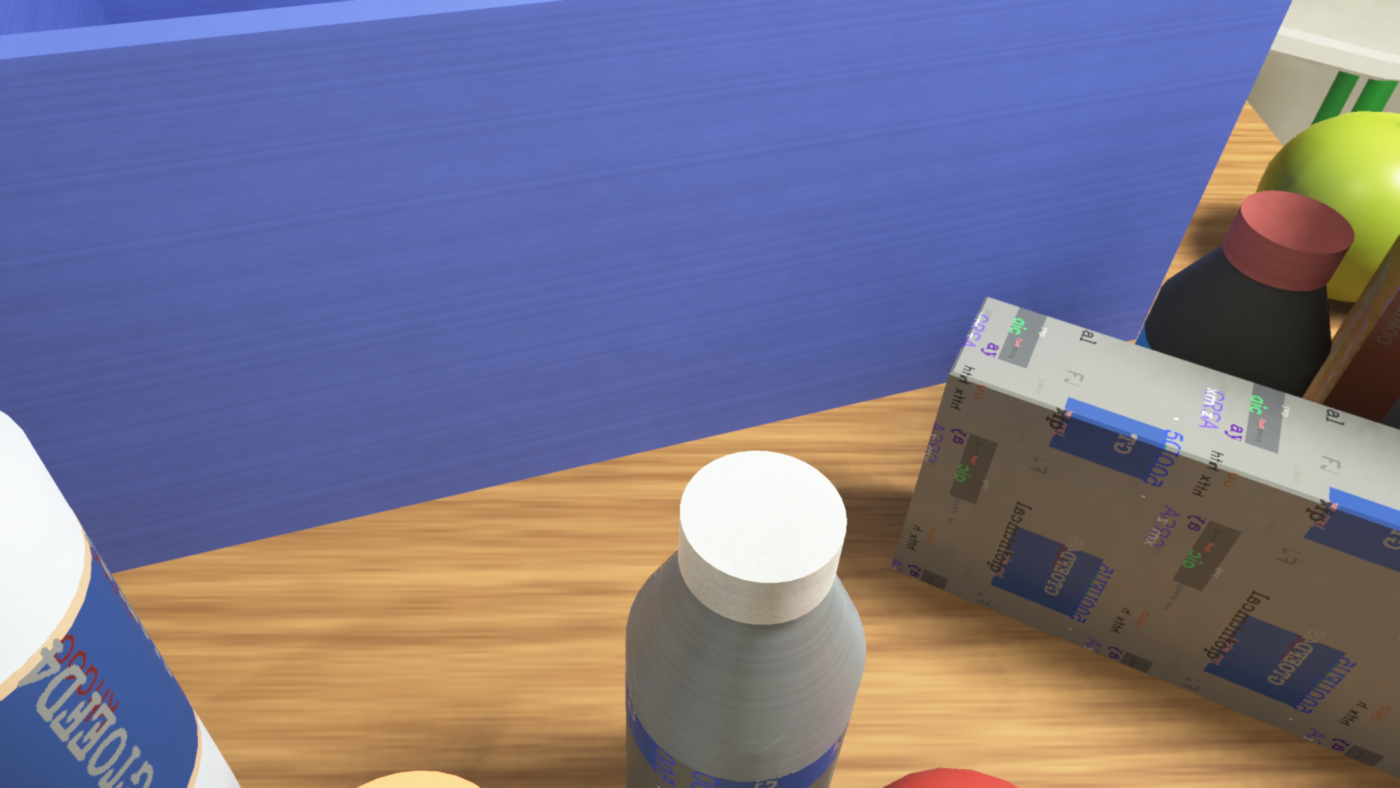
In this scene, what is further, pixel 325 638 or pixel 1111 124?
pixel 1111 124

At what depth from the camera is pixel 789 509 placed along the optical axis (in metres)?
0.186

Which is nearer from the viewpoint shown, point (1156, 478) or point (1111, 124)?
point (1156, 478)

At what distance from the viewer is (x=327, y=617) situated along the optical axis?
31.9cm

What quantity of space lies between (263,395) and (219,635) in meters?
0.077

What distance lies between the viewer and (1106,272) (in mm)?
393

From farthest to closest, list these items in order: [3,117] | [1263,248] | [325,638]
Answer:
[325,638]
[1263,248]
[3,117]

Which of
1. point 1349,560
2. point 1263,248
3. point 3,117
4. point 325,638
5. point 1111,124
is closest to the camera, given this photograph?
point 3,117

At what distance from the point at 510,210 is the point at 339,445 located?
9.8 cm

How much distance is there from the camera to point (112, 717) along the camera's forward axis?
20.4cm

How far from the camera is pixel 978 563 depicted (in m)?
0.320

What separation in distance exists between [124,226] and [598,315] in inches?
5.13

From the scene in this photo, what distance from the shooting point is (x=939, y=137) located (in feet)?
1.043

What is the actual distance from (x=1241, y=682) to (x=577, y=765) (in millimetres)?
194

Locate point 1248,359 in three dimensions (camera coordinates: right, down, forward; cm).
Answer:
(15.7, -1.0, 29.6)

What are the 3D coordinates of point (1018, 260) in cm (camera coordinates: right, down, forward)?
(11.5, -4.8, 37.1)

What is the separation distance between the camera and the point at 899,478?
370 millimetres

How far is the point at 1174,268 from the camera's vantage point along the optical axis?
0.467 meters

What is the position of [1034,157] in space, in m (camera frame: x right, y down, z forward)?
(0.110, -0.078, 0.338)

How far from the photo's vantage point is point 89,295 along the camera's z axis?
0.259m

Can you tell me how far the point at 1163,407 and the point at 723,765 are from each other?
0.153 meters

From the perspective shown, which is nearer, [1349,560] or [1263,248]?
[1349,560]

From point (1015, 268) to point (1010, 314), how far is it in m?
0.084
